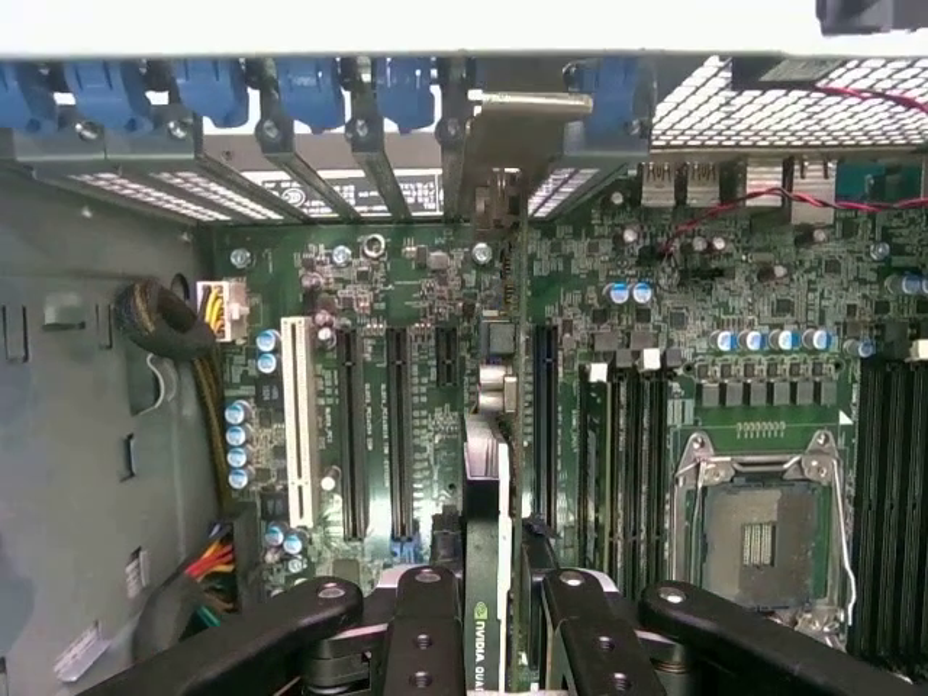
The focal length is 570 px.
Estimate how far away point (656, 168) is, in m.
0.22
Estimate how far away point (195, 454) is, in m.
0.23
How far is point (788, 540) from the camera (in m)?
0.25
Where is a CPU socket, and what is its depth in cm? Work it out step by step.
Pixel: (761, 531)
Opposite edges: (675, 534), (846, 530)
Size in the image = √((846 − 675)² + (534 − 530)²) = 171 px
Physical size ≈ 7.7 cm
Depth = focal length × physical size / size in the image = 570 × 7.7 / 171 = 25.7 cm
